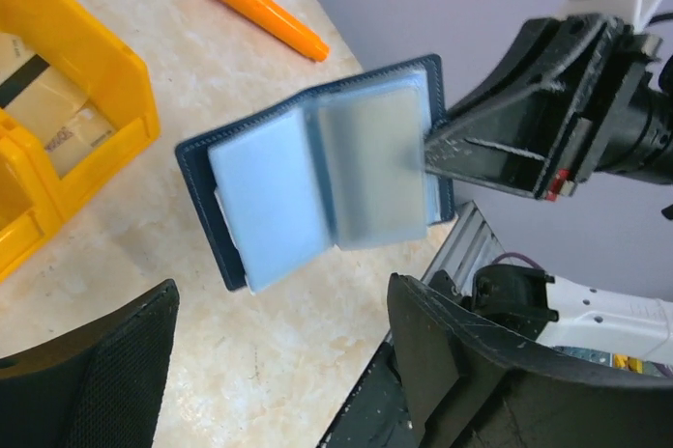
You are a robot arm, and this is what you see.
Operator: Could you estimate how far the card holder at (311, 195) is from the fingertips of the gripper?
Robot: Approx. 11 centimeters.
